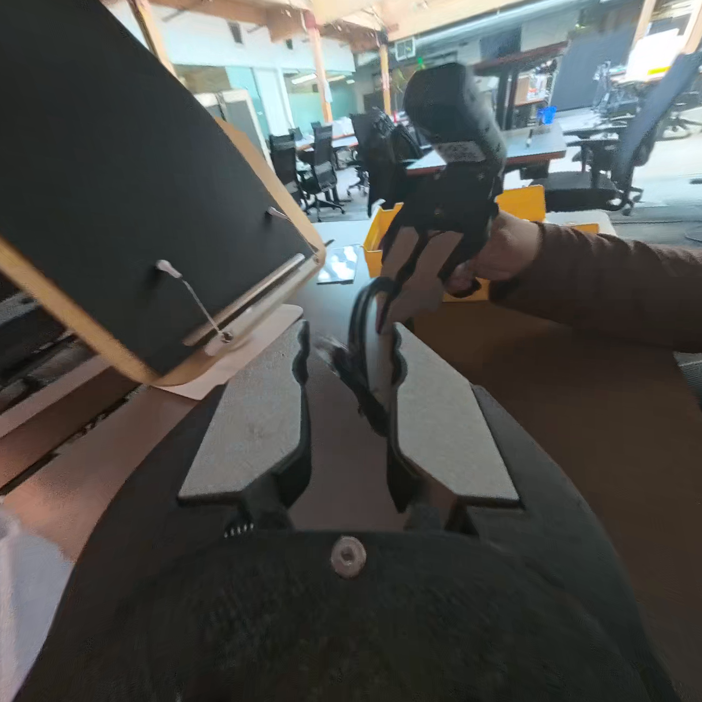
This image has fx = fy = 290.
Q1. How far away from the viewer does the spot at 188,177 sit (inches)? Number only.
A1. 13.2

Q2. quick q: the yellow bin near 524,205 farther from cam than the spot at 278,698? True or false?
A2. True.

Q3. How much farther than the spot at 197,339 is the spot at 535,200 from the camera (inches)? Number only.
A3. 8.5

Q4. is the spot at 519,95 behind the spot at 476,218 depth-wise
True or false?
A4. True.

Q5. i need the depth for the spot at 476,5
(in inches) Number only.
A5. 177.5

